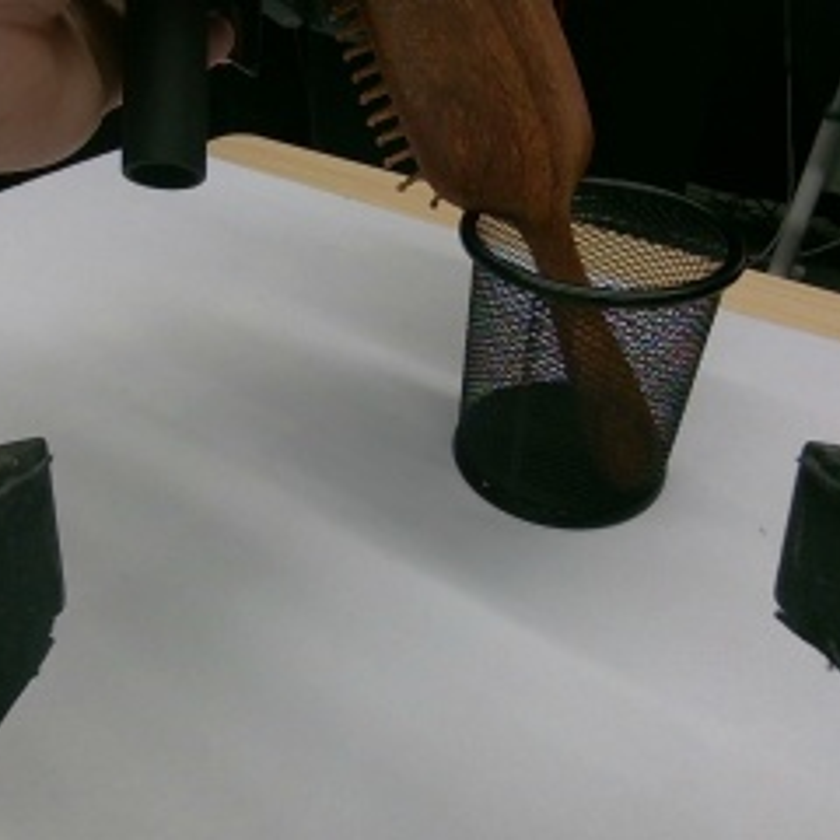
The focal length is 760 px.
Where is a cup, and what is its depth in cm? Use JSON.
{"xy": [579, 351], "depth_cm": 23.0}
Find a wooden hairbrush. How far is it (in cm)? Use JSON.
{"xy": [467, 71], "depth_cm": 23.7}
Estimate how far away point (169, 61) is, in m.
0.22
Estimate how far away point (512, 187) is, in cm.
24.9
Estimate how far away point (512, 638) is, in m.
0.24
